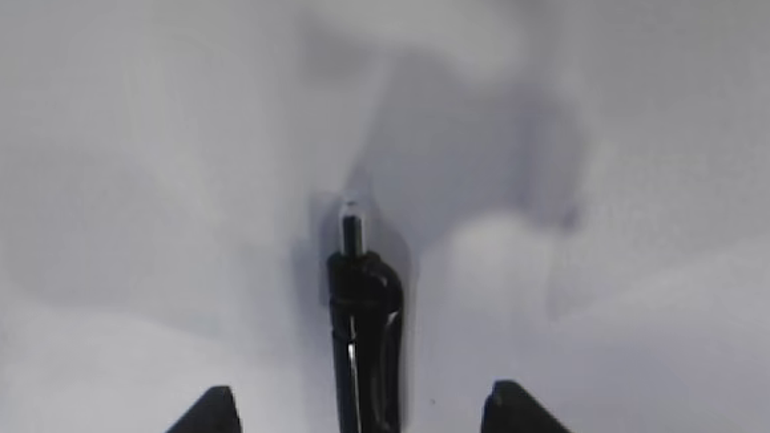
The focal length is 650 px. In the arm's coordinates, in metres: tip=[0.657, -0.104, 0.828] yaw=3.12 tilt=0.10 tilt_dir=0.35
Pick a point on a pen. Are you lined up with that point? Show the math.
Pen: at (369, 412)
Spot straight below the gripper: (362, 342)
Offset right in the picture ≈ 0.001 m
Offset up in the picture ≈ -0.018 m
Picture right, in the arm's axes = (cos(yaw), sin(yaw)) = (cos(3.12), sin(3.12)) = (-1.000, 0.022)
Picture up, in the arm's axes = (-sin(yaw), cos(yaw)) = (-0.022, -1.000)
Move = offset right * picture right + offset up * picture up = 0.001 * (-1.000, 0.022) + (-0.018) * (-0.022, -1.000) = (-0.001, 0.018) m
Goal = tip + move = (0.657, -0.104) + (-0.001, 0.018) = (0.656, -0.086) m
Distance to move = sqrt((-0.001)^2 + 0.018^2) = 0.018 m
Lined up (within 0.02 m)? 0.018 < 0.02, so yes
